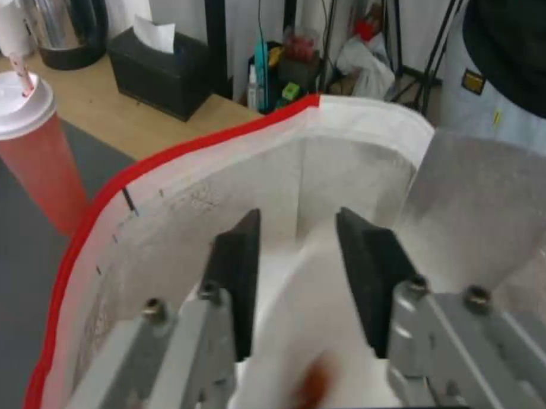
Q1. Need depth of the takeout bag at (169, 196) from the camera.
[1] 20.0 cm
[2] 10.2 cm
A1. [1]

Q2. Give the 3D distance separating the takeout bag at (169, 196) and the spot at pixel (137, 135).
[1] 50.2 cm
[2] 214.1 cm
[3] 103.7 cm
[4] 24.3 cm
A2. [1]

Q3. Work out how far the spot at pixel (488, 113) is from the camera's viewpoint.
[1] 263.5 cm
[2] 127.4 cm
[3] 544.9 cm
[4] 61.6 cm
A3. [4]

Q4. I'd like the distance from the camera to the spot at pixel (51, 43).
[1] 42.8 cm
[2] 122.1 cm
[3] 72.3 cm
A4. [3]

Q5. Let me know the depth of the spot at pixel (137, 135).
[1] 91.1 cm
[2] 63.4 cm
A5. [2]

